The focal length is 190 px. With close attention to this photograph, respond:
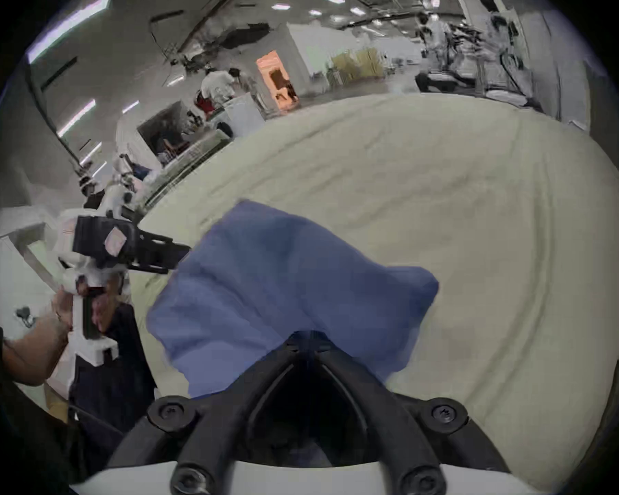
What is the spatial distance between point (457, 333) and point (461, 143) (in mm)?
303

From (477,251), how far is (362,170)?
18.7cm

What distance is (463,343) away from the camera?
0.297 feet

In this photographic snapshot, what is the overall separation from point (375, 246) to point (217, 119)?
3.123 m

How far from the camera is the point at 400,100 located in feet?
1.656

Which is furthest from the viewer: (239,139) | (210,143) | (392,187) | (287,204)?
(210,143)

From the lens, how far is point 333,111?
617mm

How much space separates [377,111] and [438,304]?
561 mm

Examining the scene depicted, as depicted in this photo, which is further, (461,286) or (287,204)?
(287,204)

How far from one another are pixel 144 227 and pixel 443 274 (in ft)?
3.149

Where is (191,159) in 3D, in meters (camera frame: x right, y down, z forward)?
(-1.198, -0.894, 1.613)

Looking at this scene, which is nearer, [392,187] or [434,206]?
[434,206]

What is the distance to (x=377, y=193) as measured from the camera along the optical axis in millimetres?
214

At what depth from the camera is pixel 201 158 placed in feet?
5.574

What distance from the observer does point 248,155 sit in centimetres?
56.9

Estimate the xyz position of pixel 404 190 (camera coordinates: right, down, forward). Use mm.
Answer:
(109, -66, 201)

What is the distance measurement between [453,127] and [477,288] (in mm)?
360

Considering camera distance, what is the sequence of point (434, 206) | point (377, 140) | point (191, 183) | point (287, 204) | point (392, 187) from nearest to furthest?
point (434, 206) → point (392, 187) → point (287, 204) → point (377, 140) → point (191, 183)

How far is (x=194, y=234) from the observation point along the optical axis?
331 mm

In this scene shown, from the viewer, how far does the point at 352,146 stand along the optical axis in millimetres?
325

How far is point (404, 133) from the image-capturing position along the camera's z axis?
30.4 cm

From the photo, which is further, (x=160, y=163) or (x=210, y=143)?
(x=160, y=163)

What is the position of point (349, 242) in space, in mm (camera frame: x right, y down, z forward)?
(38, -4, 183)
